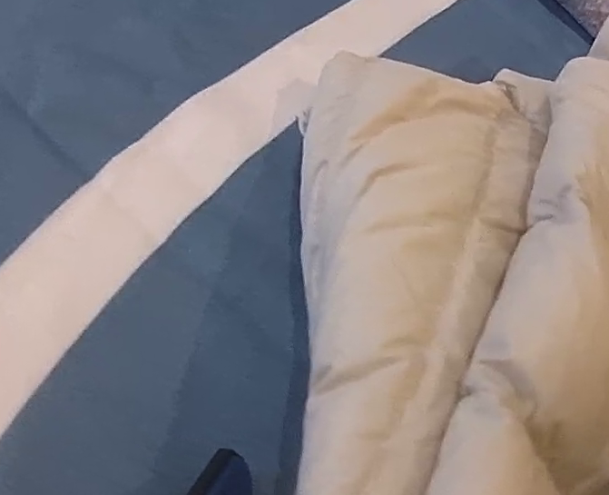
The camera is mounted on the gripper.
- What's the camera-distance offset of the surface at column 545, row 70 beyond the surface at column 24, row 222?
A: 25 centimeters B: 3 centimeters C: 7 centimeters D: 13 centimeters
- D
- How far is the jacket at column 539, row 356 from me, looking through this camera?
A: 4 centimeters B: 9 centimeters C: 2 centimeters
- B
- Is the surface at column 276, row 314 nearer than 9 centimeters to the camera or not?
A: Yes B: No
- B
- I'm wondering how far the jacket at column 539, row 356 is from the surface at column 402, row 10.
A: 29 centimeters B: 41 centimeters C: 20 centimeters
- C
- The surface at column 545, row 292 or the surface at column 428, row 65: which one is nearer the camera?
A: the surface at column 545, row 292 B: the surface at column 428, row 65
- A
- Compute the depth difference, the surface at column 402, row 10 minus the surface at column 583, row 90.
A: 10 centimeters B: 2 centimeters C: 5 centimeters
- A
- Q: distance between the surface at column 583, row 90 and the surface at column 545, row 292?
A: 8 centimeters B: 76 centimeters C: 17 centimeters D: 36 centimeters
- A
- For the log: distance between the surface at column 276, row 314 and the surface at column 545, row 70?
A: 21 centimeters B: 30 centimeters
- A
